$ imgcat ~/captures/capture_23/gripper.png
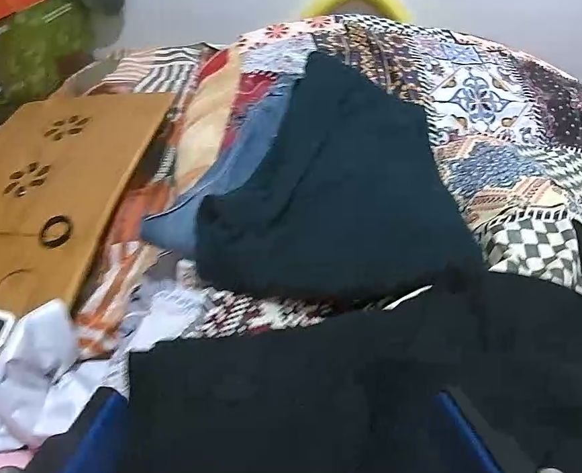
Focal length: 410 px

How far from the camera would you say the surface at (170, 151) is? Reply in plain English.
The camera is 0.685 m from the surface at (170, 151).
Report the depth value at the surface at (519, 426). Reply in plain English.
It's 0.173 m away.
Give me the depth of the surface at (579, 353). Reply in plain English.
Depth: 0.198 m.
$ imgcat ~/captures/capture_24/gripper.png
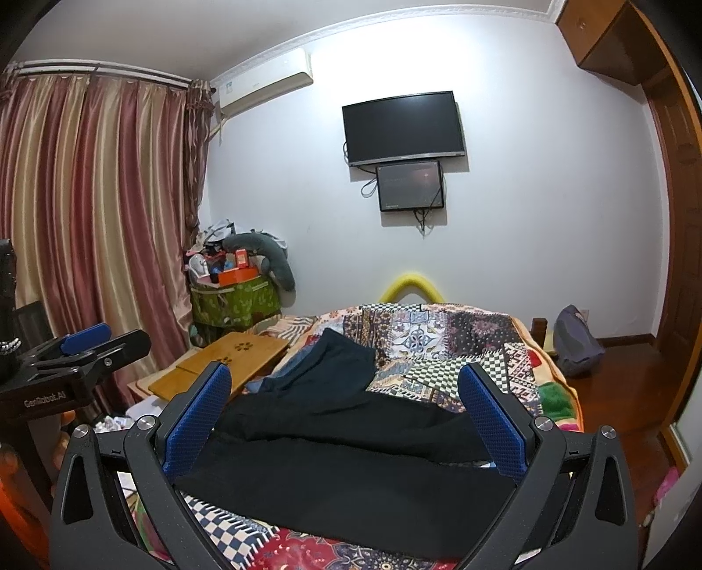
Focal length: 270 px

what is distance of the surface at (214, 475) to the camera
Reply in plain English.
0.311 m from the camera.
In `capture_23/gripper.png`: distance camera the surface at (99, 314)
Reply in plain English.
0.401 m.
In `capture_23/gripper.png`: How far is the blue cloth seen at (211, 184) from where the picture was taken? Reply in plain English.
0.401 m or so.
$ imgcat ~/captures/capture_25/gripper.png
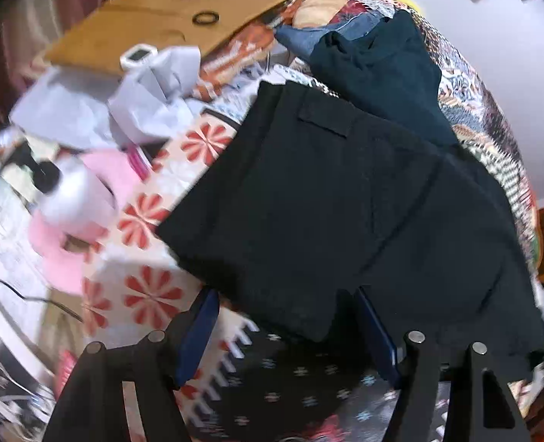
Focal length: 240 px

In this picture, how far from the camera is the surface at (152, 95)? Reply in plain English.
0.210 m or so.
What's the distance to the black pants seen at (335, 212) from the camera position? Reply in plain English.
Around 0.137 m.
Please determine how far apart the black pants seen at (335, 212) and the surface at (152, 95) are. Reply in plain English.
Looks like 0.228 m.
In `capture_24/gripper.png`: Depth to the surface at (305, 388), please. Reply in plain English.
0.658 m or so.
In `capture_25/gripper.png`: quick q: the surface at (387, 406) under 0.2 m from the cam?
Yes
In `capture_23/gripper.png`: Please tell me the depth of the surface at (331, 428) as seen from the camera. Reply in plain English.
Its depth is about 0.203 m.
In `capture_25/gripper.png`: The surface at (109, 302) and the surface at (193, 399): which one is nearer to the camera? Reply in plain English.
The surface at (193, 399) is nearer the lens.
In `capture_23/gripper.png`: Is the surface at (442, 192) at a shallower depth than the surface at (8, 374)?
No
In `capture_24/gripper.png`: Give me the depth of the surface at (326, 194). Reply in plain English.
I'd say 1.741 m.
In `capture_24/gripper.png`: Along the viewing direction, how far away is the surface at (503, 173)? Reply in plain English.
It's about 1.300 m away.
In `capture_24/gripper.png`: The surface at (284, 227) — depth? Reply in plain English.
Depth: 1.921 m.
